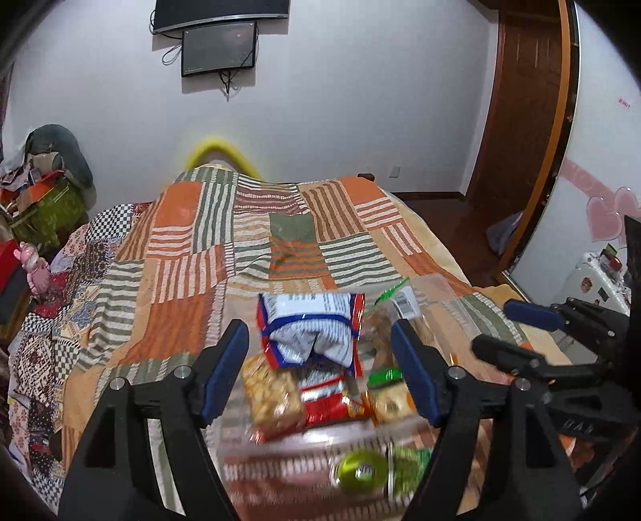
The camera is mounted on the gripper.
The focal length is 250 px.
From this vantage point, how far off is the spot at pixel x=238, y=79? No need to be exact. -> 1.03 metres
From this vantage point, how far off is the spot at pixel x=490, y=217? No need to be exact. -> 1.75 metres
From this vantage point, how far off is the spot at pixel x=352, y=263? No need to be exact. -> 0.50 metres
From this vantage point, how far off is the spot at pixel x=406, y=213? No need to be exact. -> 0.61 metres
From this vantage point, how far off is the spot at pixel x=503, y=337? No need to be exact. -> 0.26 metres
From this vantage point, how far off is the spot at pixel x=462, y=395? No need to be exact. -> 0.06 metres
